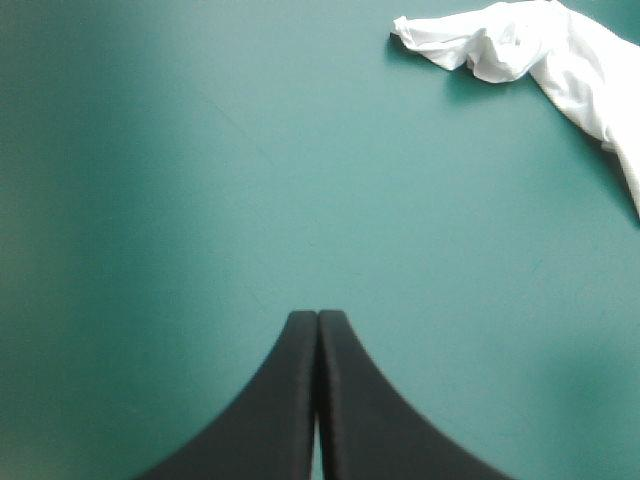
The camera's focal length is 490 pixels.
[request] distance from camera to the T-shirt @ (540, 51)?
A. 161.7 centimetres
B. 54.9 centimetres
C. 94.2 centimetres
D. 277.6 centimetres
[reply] B. 54.9 centimetres
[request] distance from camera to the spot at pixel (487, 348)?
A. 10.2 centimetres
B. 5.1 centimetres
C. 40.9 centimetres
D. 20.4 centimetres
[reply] C. 40.9 centimetres
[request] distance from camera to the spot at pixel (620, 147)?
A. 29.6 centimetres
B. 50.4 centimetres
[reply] B. 50.4 centimetres
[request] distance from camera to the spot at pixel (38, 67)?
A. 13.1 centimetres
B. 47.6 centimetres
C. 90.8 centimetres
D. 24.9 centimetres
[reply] B. 47.6 centimetres
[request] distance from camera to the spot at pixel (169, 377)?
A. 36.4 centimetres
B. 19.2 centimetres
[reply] A. 36.4 centimetres
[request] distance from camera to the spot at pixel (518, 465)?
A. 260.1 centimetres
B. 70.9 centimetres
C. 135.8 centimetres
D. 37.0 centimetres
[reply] D. 37.0 centimetres
